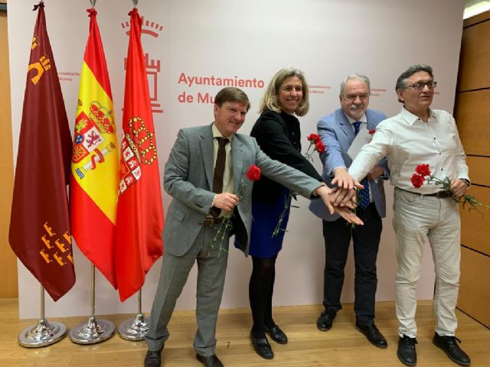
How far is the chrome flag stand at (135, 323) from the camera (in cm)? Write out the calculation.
Endpoints: (141, 290), (117, 333)
Physical size ≈ 35.3 cm
Size in pixels = √((141 - 117)² + (333 - 290)²) = 49 px
Focal length ≈ 380 px
Distance from the camera = focal length · physical size / size in pixels = 380 · 35.3 / 49 = 273.8 cm
